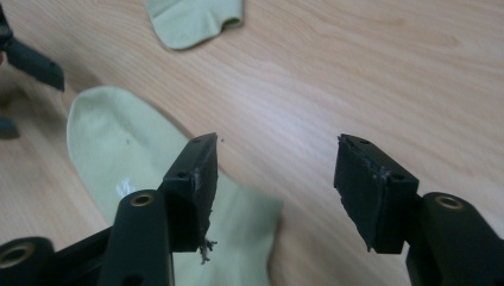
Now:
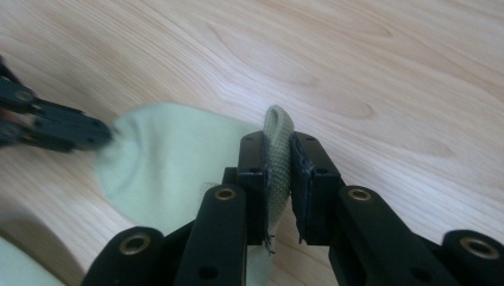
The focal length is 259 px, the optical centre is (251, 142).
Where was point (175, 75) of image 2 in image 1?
[277, 18]
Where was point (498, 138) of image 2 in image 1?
out of view
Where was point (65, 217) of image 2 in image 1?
[187, 109]
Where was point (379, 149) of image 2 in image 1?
[464, 67]
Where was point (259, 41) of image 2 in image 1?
out of view
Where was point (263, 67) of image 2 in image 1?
[353, 12]
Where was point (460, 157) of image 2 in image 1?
out of view
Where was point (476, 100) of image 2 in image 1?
out of view
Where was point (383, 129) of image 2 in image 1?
[467, 53]
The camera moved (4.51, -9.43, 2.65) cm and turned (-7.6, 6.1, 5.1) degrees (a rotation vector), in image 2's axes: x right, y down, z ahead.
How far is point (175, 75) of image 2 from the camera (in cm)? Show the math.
In image 1: (277, 18)
Lens distortion: small
Without the rotation = (277, 18) rotated by (7.6, -6.1, -5.1) degrees = (237, -28)
Parallax in y = -28 - 75 = -103 px
Pixels from centre = -28 - 142 = -170 px
Depth = (focal length · move down - pixels from centre · move ahead) / parallax = (259 · (-9.43) - (-170) · 2.65) / (-103) = (-2442.37 - (-450.5)) / (-103) = -1991.87 / (-103) = 19.3 cm
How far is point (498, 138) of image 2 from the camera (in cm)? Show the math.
In image 1: out of view, so can't triangulate
Depth ≈ 15.7 cm
